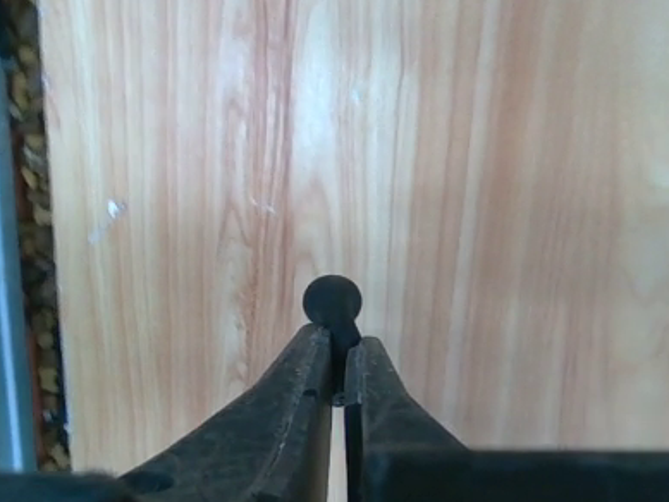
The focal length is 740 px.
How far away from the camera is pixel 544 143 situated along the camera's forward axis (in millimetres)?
185

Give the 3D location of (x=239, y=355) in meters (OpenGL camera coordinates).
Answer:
(-0.028, -0.031, -0.222)

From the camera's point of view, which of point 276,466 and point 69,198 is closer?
point 276,466

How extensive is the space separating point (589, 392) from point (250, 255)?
104 millimetres

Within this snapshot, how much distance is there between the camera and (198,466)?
0.271 ft

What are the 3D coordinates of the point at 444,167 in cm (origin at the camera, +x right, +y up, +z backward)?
(2.9, 2.2, -19.2)

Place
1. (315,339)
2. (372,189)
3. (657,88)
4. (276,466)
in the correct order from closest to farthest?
(276,466) → (315,339) → (657,88) → (372,189)

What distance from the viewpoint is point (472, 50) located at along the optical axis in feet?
0.59

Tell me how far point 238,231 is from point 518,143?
8.0cm

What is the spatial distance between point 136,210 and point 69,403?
2.83 inches

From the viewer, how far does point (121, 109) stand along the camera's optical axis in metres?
0.20

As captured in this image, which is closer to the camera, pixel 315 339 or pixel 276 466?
pixel 276 466

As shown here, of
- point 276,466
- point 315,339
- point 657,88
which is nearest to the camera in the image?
point 276,466

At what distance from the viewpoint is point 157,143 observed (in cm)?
20.4

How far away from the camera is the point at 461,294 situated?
0.20 meters

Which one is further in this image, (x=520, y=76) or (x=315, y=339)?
(x=520, y=76)

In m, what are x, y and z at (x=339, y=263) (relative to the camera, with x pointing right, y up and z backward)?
(0.002, -0.004, -0.206)

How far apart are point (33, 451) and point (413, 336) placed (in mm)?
142

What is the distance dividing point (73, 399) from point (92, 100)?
9.6 centimetres

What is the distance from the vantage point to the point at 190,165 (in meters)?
0.20

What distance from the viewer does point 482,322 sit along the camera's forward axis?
20.5 cm

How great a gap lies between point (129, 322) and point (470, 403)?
10.4 centimetres

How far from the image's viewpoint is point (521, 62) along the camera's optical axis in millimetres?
180
